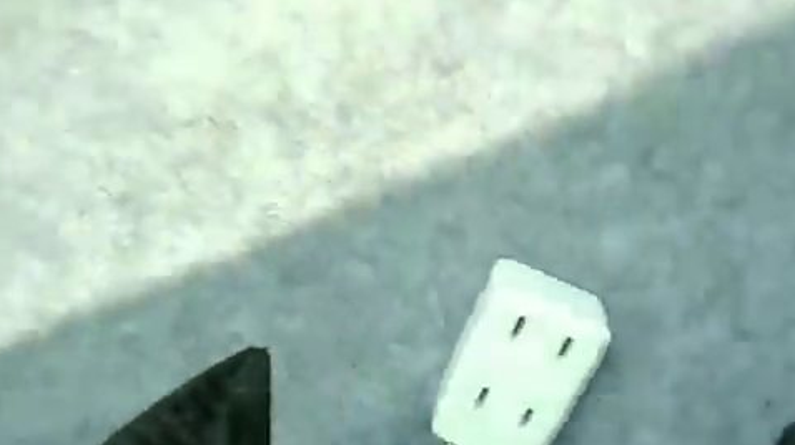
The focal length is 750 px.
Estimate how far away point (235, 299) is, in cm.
20.4
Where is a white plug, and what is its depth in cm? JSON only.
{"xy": [534, 339], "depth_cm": 17.3}
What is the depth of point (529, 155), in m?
0.180
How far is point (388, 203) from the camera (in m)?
0.189
